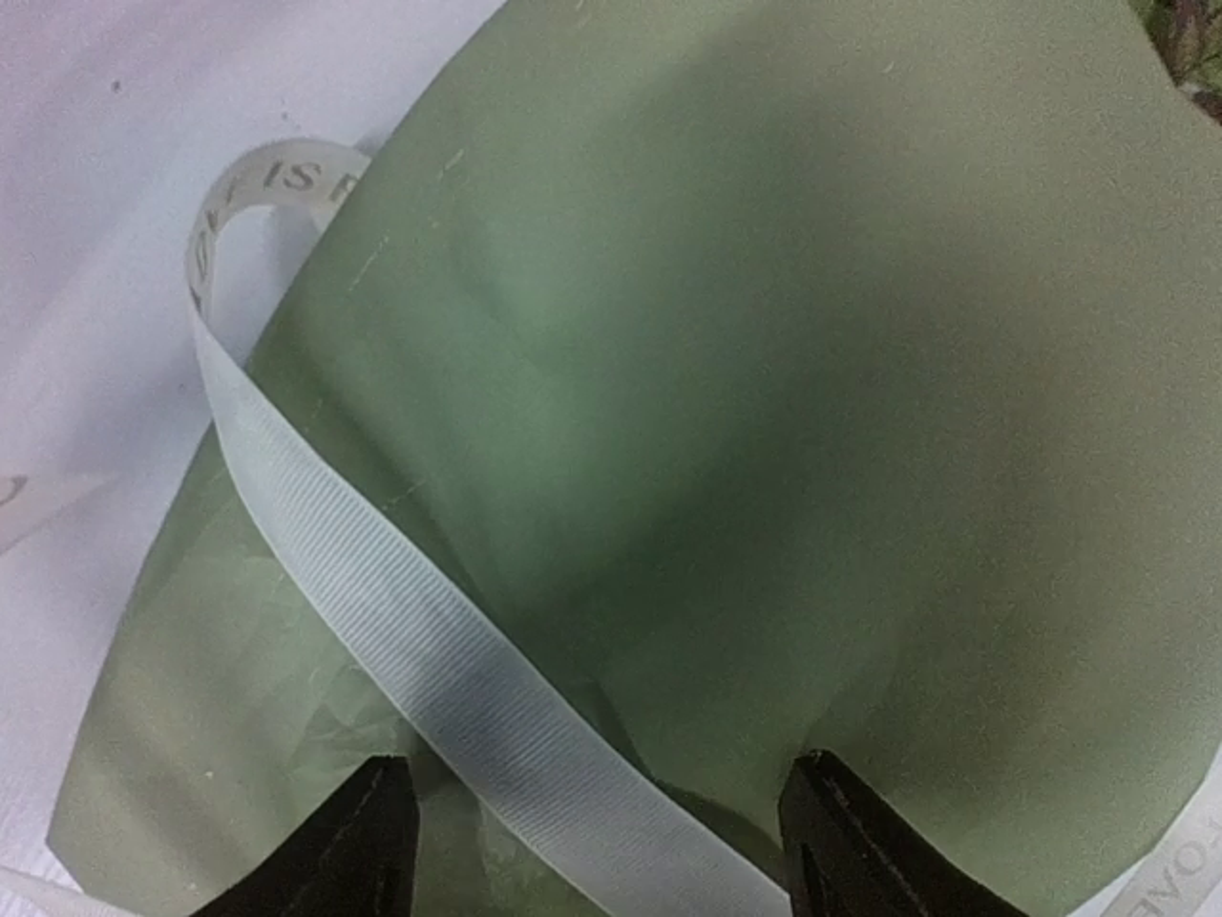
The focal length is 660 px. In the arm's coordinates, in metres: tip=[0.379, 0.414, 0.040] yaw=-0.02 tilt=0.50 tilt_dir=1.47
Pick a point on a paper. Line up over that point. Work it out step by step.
Paper: at (764, 383)
Going straight down, the gripper lands at: (611, 788)
Gap right in the picture ≈ 0.022 m
Gap up in the picture ≈ 0.062 m
Picture right, in the arm's axes = (cos(yaw), sin(yaw)) = (cos(-0.02), sin(-0.02)) = (1.000, -0.020)
Picture up, in the arm's axes = (-sin(yaw), cos(yaw)) = (0.020, 1.000)
Move = gap right × picture right + gap up × picture up = 0.022 × (1.000, -0.020) + 0.062 × (0.020, 1.000) = (0.023, 0.062) m
Target = tip + move = (0.379, 0.414) + (0.023, 0.062) = (0.402, 0.476) m
Length of the move = √(0.023² + 0.062²) = 0.066 m
Lined up before moving (within 0.02 m)? 0.066 ≥ 0.02, so no
